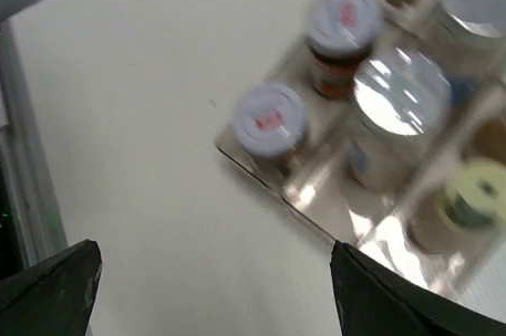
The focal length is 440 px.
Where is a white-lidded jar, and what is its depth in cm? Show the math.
Pixel: (402, 88)
Opposite edges: (353, 116), (444, 124)
Size in the image = √((444 − 353)² + (124 − 116)²) = 91 px
Actual size ≈ 5.5 cm
Depth = focal length × actual size ÷ size in the image = 440 × 5.5 ÷ 91 = 26.6 cm
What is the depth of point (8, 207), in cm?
49.5
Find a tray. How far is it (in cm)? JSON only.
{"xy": [355, 216], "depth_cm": 40.9}
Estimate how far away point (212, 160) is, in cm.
45.8
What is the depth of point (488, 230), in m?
0.296
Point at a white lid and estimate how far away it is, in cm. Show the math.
Pixel: (269, 124)
Opposite edges: (237, 138), (303, 104)
Size in the image = √((303 − 237)² + (138 − 104)²) = 74 px
Actual size ≈ 6.0 cm
Depth = focal length × actual size ÷ size in the image = 440 × 6.0 ÷ 74 = 35.7 cm
